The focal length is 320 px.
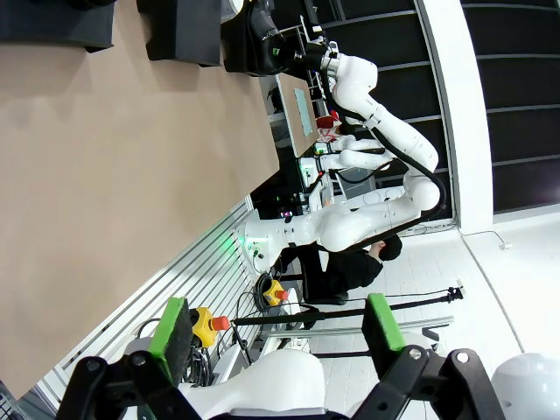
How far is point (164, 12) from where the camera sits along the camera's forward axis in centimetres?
50.5

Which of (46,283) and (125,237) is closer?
(46,283)

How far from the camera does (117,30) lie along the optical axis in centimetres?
45.3

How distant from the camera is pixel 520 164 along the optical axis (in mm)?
3310

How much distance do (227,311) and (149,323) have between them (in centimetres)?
37.0

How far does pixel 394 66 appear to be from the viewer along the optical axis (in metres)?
3.689

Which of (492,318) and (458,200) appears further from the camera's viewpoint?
(458,200)

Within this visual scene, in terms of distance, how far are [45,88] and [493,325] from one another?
2947 millimetres

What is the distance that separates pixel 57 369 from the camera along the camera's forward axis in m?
0.387

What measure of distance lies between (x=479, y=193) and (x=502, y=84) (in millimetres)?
1479

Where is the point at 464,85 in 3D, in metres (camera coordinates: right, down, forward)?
(2.281, -1.597, 3.227)

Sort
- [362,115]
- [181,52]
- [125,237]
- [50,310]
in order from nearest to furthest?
[50,310] → [125,237] → [181,52] → [362,115]

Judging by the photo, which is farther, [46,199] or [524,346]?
[524,346]

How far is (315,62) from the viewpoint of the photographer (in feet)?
2.979

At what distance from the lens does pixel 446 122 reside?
3.602m

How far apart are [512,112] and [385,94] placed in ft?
5.764

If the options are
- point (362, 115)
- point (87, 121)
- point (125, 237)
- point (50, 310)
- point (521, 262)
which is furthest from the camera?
point (521, 262)

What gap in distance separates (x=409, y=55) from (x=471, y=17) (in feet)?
3.399

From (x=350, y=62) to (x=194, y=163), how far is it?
567mm

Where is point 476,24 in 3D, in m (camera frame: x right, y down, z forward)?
(2.453, -2.373, 2.884)

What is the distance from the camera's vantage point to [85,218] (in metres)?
0.378

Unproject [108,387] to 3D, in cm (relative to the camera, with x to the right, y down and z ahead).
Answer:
(-6.5, 6.6, 9.6)

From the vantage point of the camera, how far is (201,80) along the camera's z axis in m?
0.747
